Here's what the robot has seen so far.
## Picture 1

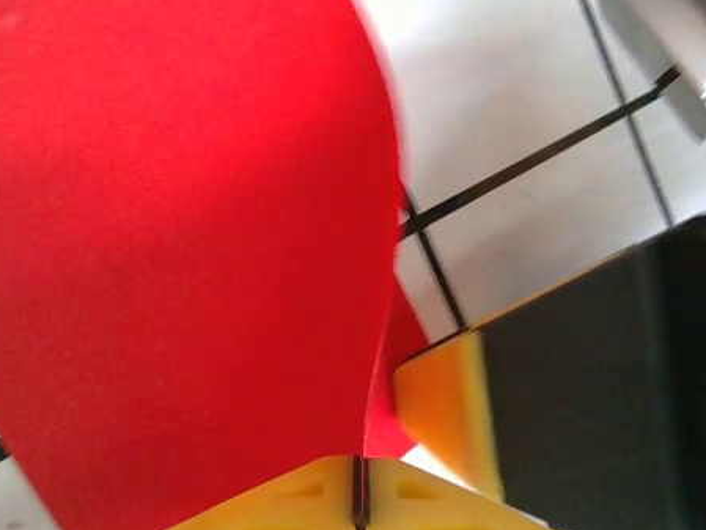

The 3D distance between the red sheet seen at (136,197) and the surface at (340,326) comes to 5.6 cm.
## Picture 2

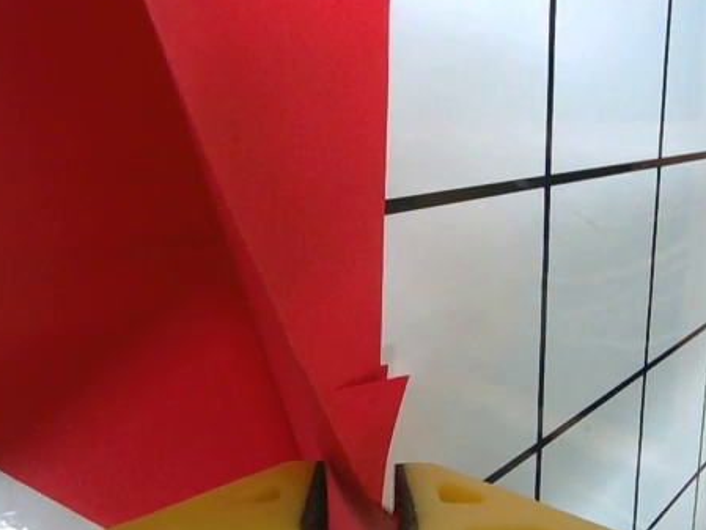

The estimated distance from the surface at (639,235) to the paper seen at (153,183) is 23.0 cm.
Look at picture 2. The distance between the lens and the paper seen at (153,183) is 11.5 cm.
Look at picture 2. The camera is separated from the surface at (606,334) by 26.5 cm.
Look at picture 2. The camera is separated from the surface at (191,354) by 12.5 cm.
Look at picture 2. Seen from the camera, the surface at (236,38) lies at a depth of 12.0 cm.
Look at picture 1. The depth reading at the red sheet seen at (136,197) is 13.3 cm.
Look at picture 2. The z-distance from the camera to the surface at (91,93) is 10.5 cm.
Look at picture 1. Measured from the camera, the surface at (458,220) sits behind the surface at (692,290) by 6.6 cm.
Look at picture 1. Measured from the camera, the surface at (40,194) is 12.4 cm away.
